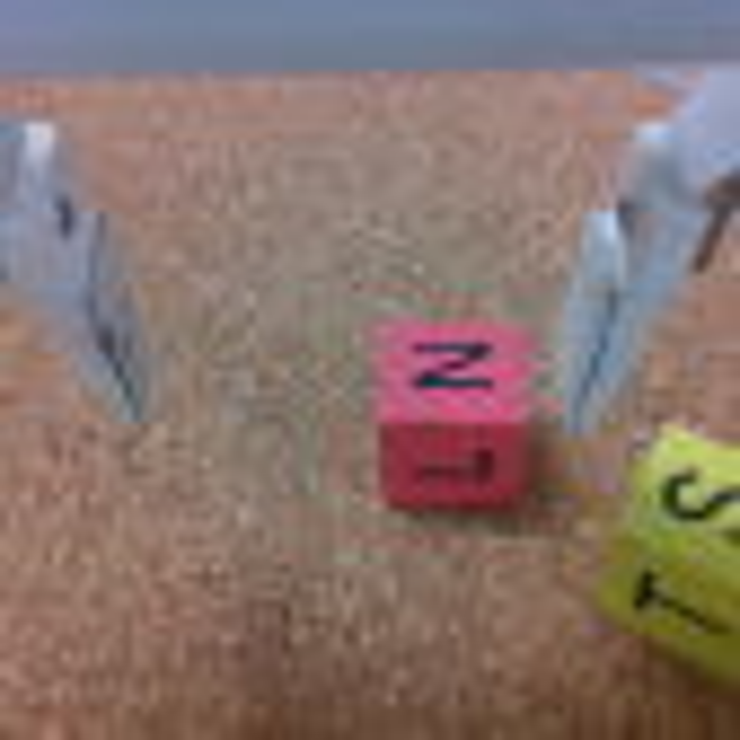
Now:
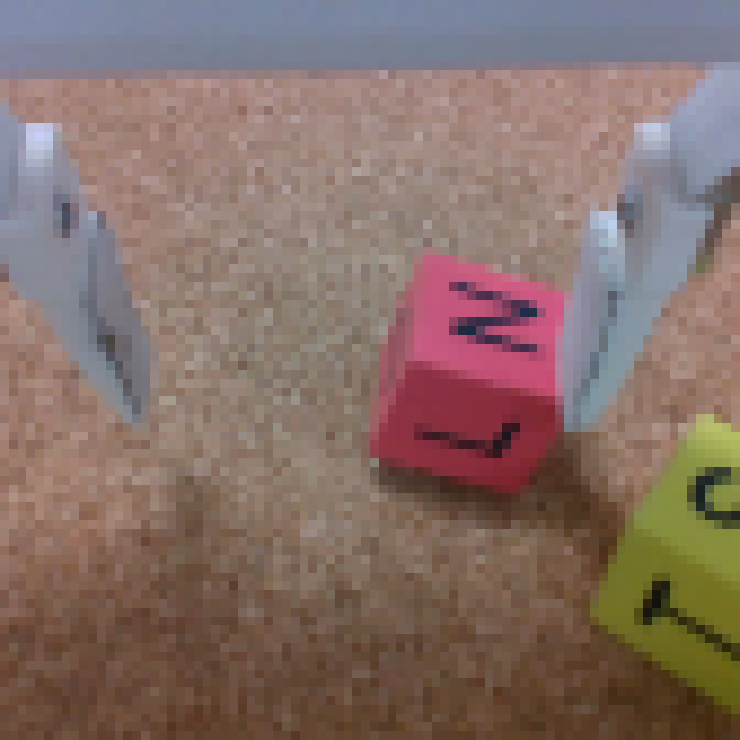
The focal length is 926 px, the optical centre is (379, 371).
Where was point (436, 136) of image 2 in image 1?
[417, 181]
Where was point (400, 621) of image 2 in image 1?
[431, 628]
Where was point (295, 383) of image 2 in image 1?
[316, 427]
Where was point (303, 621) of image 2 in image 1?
[347, 637]
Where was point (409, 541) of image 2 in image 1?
[432, 558]
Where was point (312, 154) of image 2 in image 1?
[308, 212]
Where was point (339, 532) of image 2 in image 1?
[369, 557]
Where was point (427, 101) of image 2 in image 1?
[406, 148]
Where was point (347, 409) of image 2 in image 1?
[365, 446]
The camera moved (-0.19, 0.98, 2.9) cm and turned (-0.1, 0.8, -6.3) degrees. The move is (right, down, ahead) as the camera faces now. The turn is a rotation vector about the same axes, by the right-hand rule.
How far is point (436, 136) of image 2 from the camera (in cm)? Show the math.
Match in image 1: (417, 181)
Lens distortion: small
Corrected for the turn = (417, 181) rotated by (0.1, -0.8, 6.3) degrees = (425, 184)
Parallax in y = 184 - 136 = 48 px
Pixels from centre = 184 - 371 = -187 px
Depth = (focal length * move down - pixels from centre * move ahead) / parallax = (926 * 0.98 - (-187) * 2.9) / 48 = (907.48 - (-542.3)) / 48 = 1449.78 / 48 = 30.2 cm
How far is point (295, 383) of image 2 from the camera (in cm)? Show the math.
Match in image 1: (316, 427)
Lens distortion: small
Corrected for the turn = (316, 427) rotated by (0.1, -0.8, 6.3) degrees = (297, 417)
Parallax in y = 417 - 383 = 34 px
Pixels from centre = 417 - 371 = 46 px
Depth = (focal length * move down - pixels from centre * move ahead) / parallax = (926 * 0.98 - 46 * 2.9) / 34 = (907.48 - 133.4) / 34 = 774.08 / 34 = 22.8 cm
